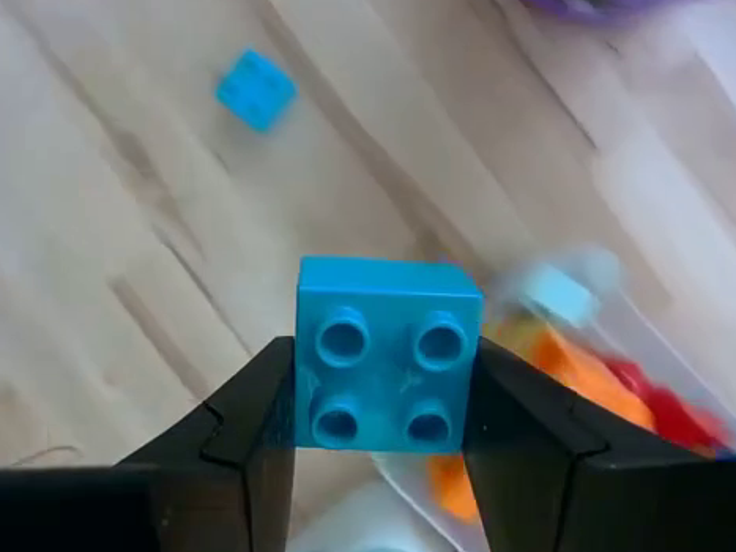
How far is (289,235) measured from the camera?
297mm

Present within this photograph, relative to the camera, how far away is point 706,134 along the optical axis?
299mm

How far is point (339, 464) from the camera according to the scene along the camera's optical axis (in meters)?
0.308

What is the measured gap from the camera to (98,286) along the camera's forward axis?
0.295 m

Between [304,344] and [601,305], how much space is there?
0.857 feet

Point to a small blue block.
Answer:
(388, 374)

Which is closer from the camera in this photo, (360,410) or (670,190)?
(360,410)

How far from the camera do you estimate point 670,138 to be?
0.299 metres

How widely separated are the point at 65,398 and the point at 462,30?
31.9 cm

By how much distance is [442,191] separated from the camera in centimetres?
29.7

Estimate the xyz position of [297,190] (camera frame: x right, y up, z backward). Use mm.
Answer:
(-41, 50, -295)

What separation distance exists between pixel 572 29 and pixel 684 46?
0.063m

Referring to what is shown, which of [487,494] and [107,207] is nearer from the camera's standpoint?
[487,494]

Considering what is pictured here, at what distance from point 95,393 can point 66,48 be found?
0.670 feet

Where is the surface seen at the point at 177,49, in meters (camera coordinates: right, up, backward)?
(-0.109, 0.129, -0.286)

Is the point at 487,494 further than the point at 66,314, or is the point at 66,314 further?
the point at 66,314

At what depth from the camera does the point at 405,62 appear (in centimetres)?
29.0

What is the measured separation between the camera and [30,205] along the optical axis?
290 millimetres
